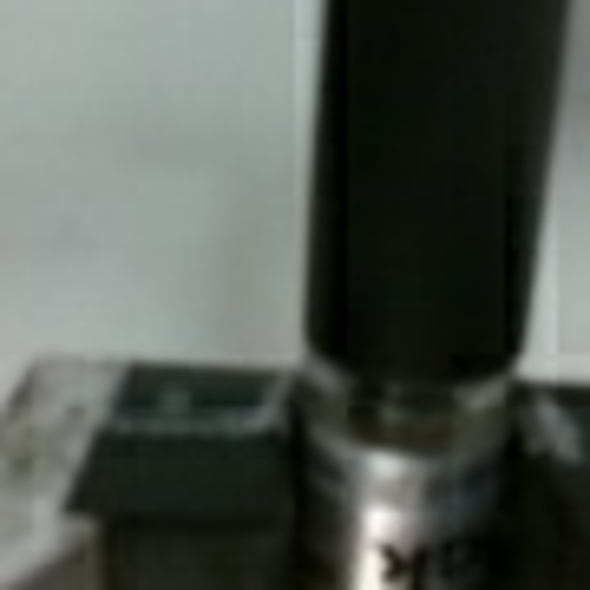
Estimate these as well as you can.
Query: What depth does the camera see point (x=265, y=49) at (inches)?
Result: Approximately 3.5 inches
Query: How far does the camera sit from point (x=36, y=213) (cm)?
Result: Approximately 10.0 centimeters
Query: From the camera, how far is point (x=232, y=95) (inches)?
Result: Approximately 3.6 inches
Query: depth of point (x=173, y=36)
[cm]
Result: Approximately 9.0 centimeters
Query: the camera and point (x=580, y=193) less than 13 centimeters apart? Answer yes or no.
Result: Yes
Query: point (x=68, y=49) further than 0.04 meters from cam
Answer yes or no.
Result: Yes
